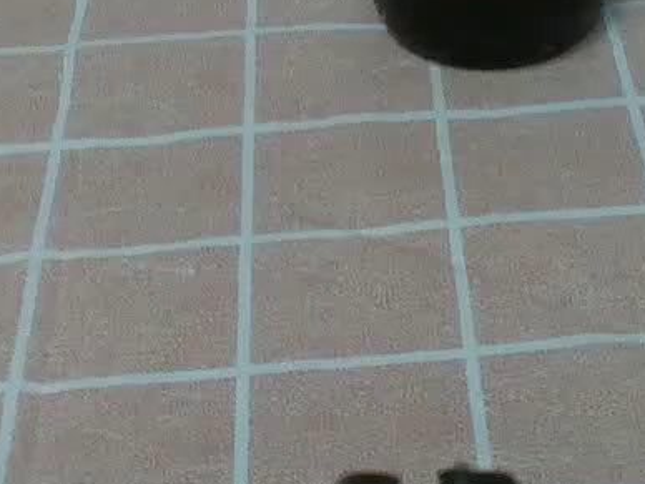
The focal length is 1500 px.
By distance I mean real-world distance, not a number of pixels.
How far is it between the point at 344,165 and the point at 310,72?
0.040 meters

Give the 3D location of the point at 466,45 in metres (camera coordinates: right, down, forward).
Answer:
(0.038, -0.052, 0.395)

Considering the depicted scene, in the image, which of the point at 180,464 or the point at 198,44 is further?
the point at 198,44

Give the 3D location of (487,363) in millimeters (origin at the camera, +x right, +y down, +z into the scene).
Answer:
(36, 27, 328)

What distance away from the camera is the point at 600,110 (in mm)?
386

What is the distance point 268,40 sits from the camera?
419mm

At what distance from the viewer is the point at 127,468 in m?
0.314

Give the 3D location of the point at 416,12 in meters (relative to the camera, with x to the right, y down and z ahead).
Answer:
(0.025, -0.061, 0.395)

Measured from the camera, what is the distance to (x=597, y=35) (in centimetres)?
40.9

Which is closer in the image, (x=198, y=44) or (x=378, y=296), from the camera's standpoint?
(x=378, y=296)

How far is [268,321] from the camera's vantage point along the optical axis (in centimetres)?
34.2

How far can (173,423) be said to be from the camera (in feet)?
1.056

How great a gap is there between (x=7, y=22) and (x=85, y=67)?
3.3cm

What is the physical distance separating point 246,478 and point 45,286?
2.99 inches

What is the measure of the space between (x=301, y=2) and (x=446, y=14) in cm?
5.8

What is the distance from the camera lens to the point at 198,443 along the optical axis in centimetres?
31.8

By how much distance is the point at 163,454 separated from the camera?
1.037 feet

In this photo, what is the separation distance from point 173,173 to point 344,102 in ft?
0.164

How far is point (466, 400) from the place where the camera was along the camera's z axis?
1.052 ft

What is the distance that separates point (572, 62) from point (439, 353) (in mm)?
110
